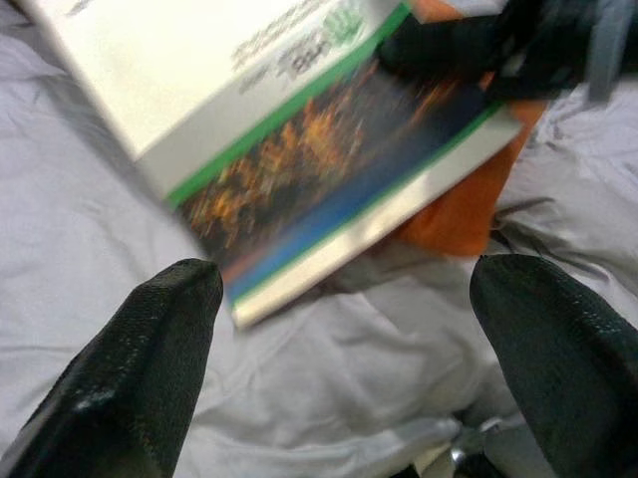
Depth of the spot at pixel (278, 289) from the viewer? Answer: 24.9 cm
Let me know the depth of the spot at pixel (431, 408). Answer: 34.5 cm
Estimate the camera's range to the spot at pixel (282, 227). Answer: 24.7 cm
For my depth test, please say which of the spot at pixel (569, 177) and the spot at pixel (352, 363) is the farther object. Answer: The spot at pixel (569, 177)
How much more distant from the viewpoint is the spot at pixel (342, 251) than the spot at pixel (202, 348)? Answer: 15.4 cm
